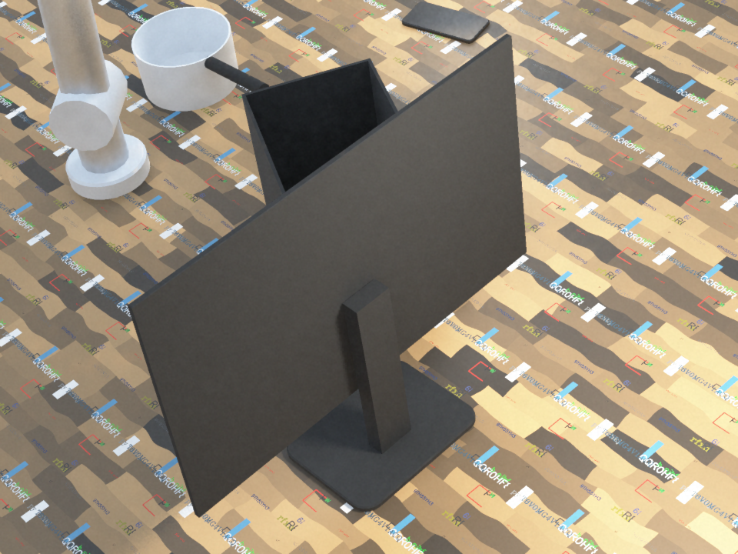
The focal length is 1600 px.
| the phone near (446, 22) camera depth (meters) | 2.8 |
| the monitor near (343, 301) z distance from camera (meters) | 1.9 |
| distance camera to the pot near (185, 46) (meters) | 2.8 |
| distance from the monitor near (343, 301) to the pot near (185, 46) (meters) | 1.0 |
